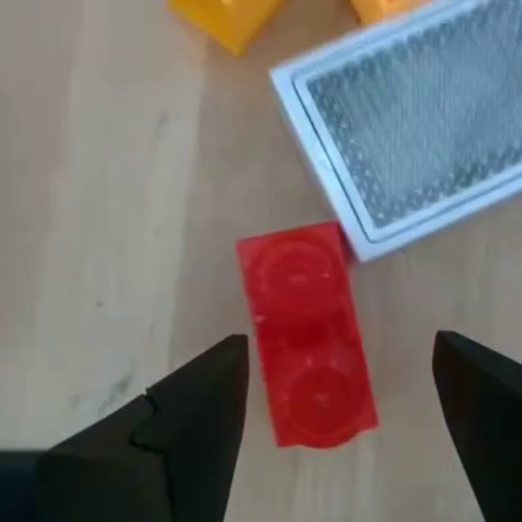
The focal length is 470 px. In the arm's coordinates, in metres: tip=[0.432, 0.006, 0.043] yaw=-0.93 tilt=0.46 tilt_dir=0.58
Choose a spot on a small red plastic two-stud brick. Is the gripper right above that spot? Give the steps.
Small red plastic two-stud brick: at (306, 353)
Going straight down, the gripper lands at: (331, 344)
Gap right in the image ≈ -0.007 m
Gap up in the image ≈ -0.002 m
Image right, in the arm's axes = (cos(yaw), sin(yaw)) = (cos(-0.93), sin(-0.93)) = (0.598, -0.802)
Image up, in the arm's axes = (-sin(yaw), cos(yaw)) = (0.802, 0.598)
Move = gap right × image right + gap up × image up = -0.007 × (0.598, -0.802) + (-0.002) × (0.802, 0.598) = (-0.006, 0.004) m
New position = tip + move = (0.432, 0.006) + (-0.006, 0.004) = (0.426, 0.010) m
Distance to move = √((-0.006)² + 0.004²) = 0.007 m
Lined up (within 0.02 m)? 0.007 < 0.02, so yes
